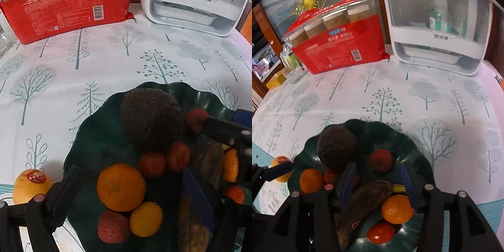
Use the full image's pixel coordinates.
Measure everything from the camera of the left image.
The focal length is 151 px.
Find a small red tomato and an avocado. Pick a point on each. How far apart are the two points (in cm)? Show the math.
Small red tomato: pixel (153, 163), depth ≈ 13.9 cm
Avocado: pixel (150, 116), depth ≈ 13.0 cm
Offset in the image plane ≈ 4.4 cm
Depth offset = 13.9 - 13.0 = 0.9 cm
Straight-line distance = √(offset in the image plane² + depth offset²) = √(4.4² + 0.9²) = 4.5 cm
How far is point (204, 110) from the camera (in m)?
0.167
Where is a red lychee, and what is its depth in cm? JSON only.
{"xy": [197, 120], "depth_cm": 16.3}
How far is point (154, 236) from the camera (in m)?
0.129
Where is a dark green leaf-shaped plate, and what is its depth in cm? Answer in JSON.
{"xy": [93, 138], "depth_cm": 15.7}
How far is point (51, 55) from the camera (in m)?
0.242
